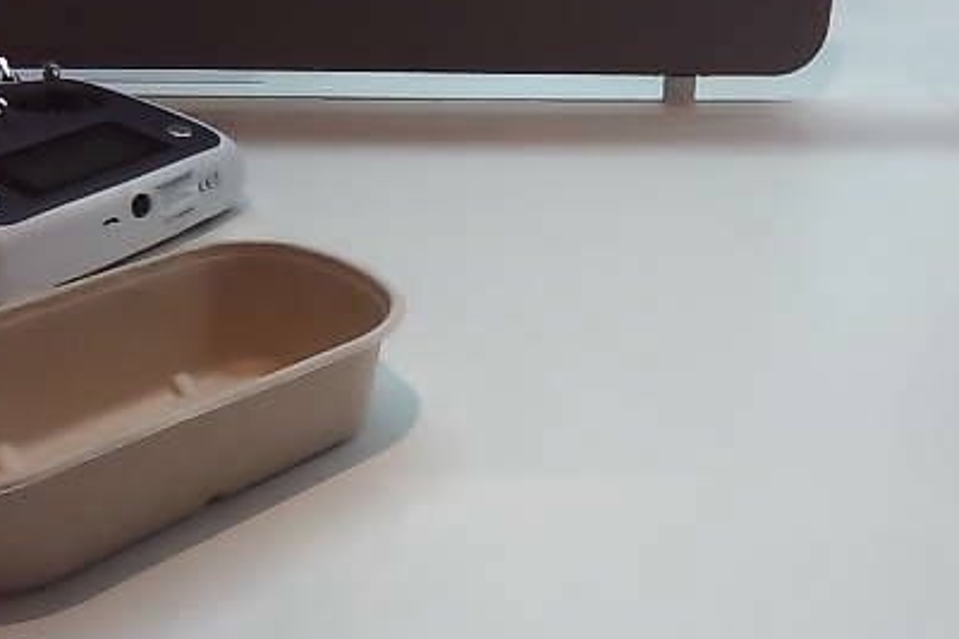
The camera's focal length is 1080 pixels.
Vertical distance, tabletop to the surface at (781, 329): 0 centimetres
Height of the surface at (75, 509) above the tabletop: 3 centimetres
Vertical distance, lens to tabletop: 22 centimetres
